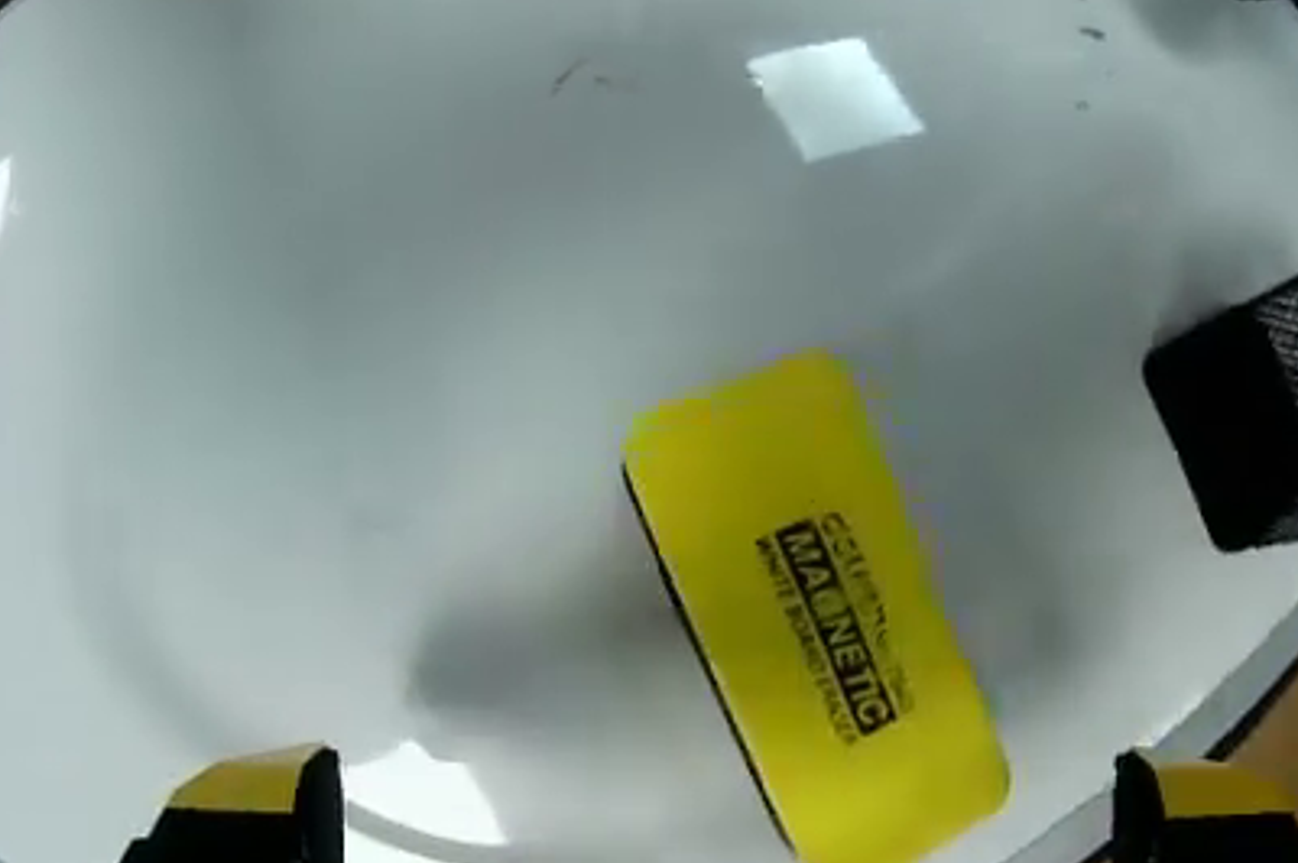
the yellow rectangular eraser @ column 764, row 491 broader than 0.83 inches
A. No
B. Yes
B
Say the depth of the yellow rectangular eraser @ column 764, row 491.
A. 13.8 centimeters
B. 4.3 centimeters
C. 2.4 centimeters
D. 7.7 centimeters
A
